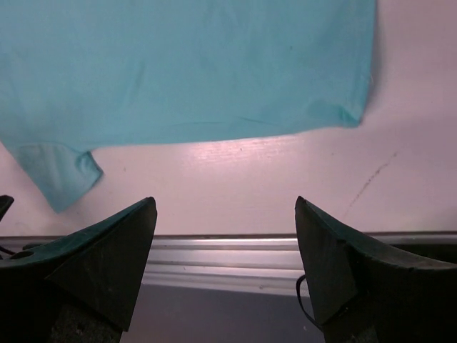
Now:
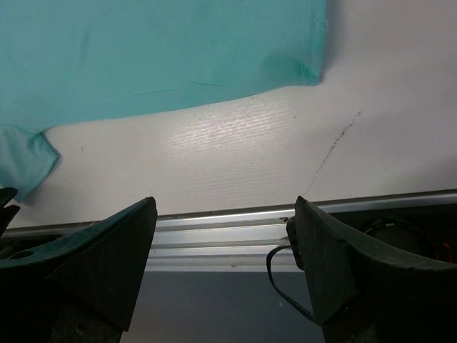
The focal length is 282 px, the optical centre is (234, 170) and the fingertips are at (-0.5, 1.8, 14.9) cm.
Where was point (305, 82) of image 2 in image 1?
[345, 125]
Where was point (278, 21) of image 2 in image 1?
[325, 72]
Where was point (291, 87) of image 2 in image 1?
[332, 128]
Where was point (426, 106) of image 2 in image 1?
out of view
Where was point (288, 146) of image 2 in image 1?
[324, 180]
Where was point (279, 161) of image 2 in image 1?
[314, 193]
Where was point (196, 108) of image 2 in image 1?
[239, 140]
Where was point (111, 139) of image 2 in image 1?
[154, 162]
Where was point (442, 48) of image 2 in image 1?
out of view
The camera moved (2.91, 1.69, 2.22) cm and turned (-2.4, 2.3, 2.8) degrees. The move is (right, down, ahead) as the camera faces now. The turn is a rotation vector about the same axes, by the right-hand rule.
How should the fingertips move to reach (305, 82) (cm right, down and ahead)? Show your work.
Match in image 1: (345, 125)
Lens distortion: small
Corrected for the turn = (345, 125) rotated by (2.4, -2.3, -2.8) degrees = (330, 108)
Parallax in y = 108 - 82 = 26 px
Pixels from centre = 108 - 170 = -62 px
Depth = (focal length × move down - pixels from centre × move ahead) / parallax = (282 × 1.69 - (-62) × 2.22) / 26 = (476.58 - (-137.64)) / 26 = 614.22 / 26 = 23.6 cm
Right of the camera = (x - centre x) × depth / focal length = (305 - 234) × 23.6 / 282 = 5.9 cm
Down from the camera = (y - centre y) × depth / focal length = (82 - 170) × 23.6 / 282 = -7.4 cm
From the fingertips = (right, down, depth) - fingertips = (5.9, -7.4, 23.6) - (-0.5, 1.8, 14.9) = (6.4, -9.2, 8.7) cm
Between the fingers? no
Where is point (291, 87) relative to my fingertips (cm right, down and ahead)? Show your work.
Match in image 1: (332, 128)
Lens distortion: small
Corrected for the turn = (332, 128) rotated by (2.4, -2.3, -2.8) degrees = (318, 112)
Parallax in x = 318 - 291 = 27 px
Pixels from centre = 318 - 234 = 84 px
Depth = (focal length × move right - pixels from centre × move ahead) / parallax = (282 × 2.91 - 84 × 2.22) / 27 = (820.62 - 186.48) / 27 = 634.14 / 27 = 23.5 cm
Right of the camera = (x - centre x) × depth / focal length = (291 - 234) × 23.5 / 282 = 4.8 cm
Down from the camera = (y - centre y) × depth / focal length = (87 - 170) × 23.5 / 282 = -6.9 cm
From the fingertips = (right, down, depth) - fingertips = (4.8, -6.9, 23.5) - (-0.5, 1.8, 14.9) = (5.3, -8.7, 8.6) cm
Between the fingers? no
